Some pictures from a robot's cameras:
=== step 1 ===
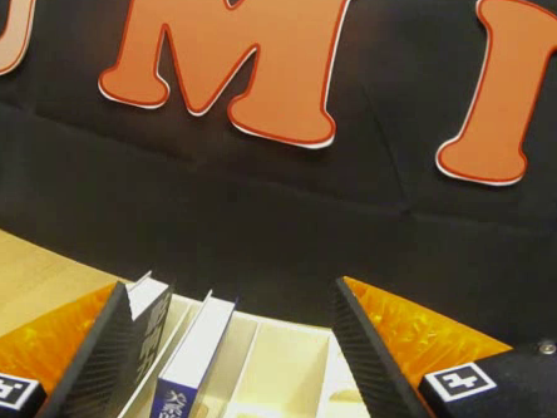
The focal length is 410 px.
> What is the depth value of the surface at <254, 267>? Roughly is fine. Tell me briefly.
25 in.
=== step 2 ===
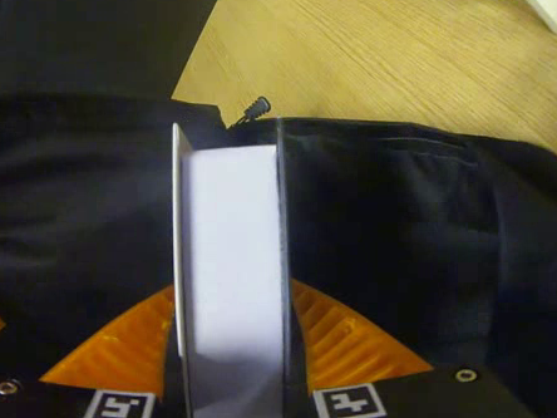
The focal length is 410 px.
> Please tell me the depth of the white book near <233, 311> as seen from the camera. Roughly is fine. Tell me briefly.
Around 5 in.
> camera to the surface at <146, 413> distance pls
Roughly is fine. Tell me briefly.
I'd say 3 in.
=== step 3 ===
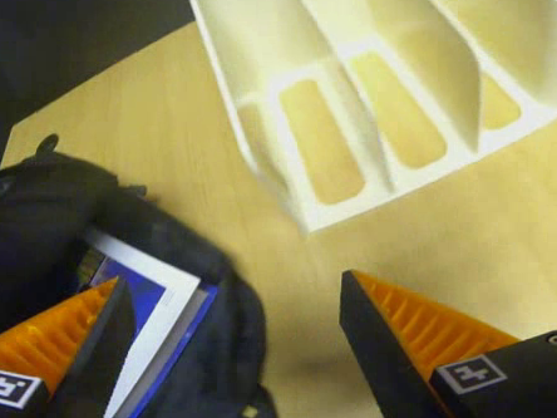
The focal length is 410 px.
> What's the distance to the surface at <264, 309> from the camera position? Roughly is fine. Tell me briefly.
It's roughly 12 in from the lens.
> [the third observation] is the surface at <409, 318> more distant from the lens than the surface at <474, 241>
No.
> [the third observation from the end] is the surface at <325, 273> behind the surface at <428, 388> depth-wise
Yes.
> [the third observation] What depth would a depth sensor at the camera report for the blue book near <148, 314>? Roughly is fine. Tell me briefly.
I'd estimate 12 in.
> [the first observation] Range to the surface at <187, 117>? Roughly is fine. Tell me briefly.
It's about 21 in away.
